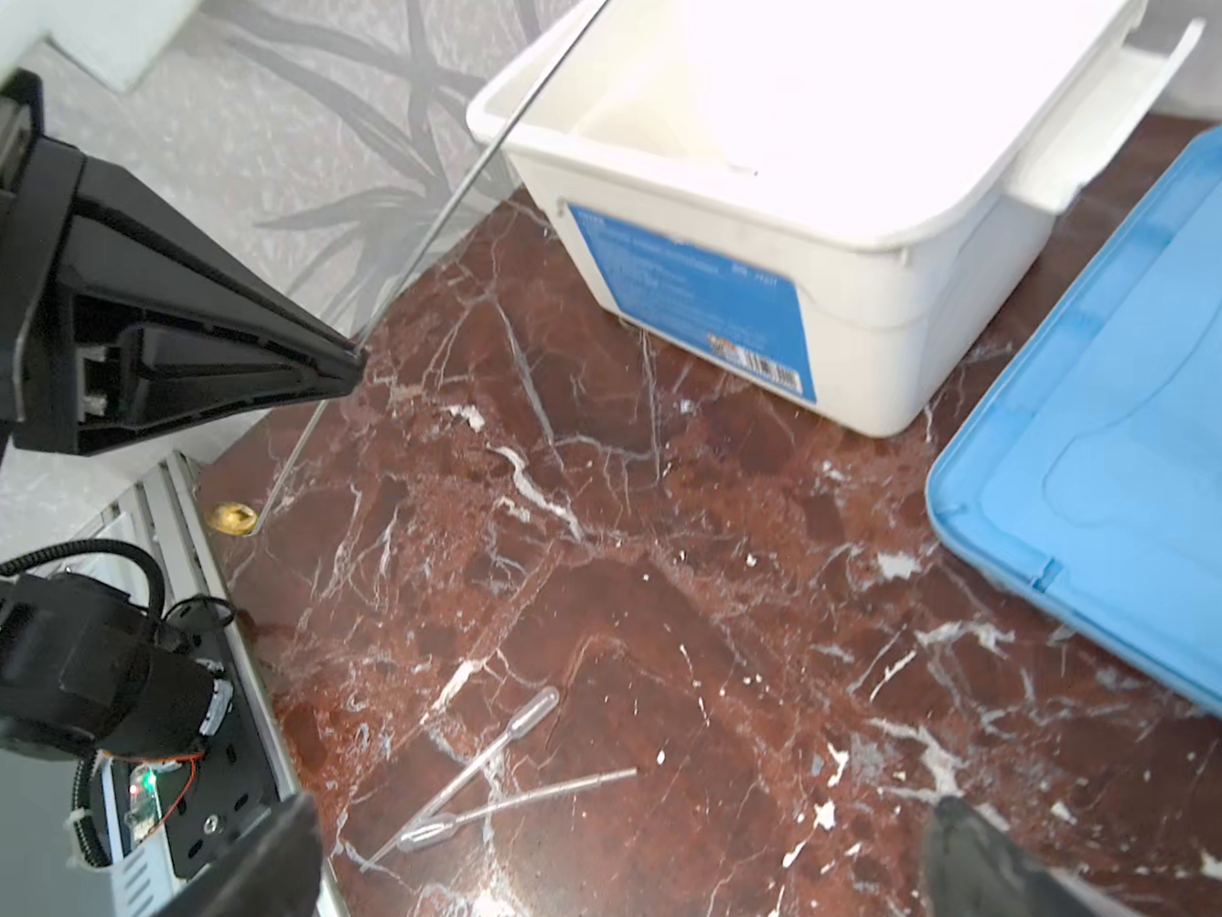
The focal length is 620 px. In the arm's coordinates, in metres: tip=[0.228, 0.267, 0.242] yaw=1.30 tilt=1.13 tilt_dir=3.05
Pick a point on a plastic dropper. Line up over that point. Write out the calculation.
Plastic dropper: pixel (432, 828)
Where the gripper would land: (796, 907)
Gap right in the picture ≈ -0.195 m
Gap up in the picture ≈ 0.039 m
Picture right, in the arm's axes = (cos(yaw), sin(yaw)) = (cos(1.30), sin(1.30)) = (0.267, 0.964)
Picture up, in the arm's axes = (-sin(yaw), cos(yaw)) = (-0.964, 0.267)
Move = gap right · picture right + gap up · picture up = -0.195 · (0.267, 0.964) + 0.039 · (-0.964, 0.267) = (-0.090, -0.178) m
Target = tip + move = (0.228, 0.267) + (-0.090, -0.178) = (0.138, 0.089) m
Distance to move = √((-0.090)² + (-0.178)²) = 0.199 m
Already lined up (within 0.02 m)? 0.199 ≥ 0.02, so no
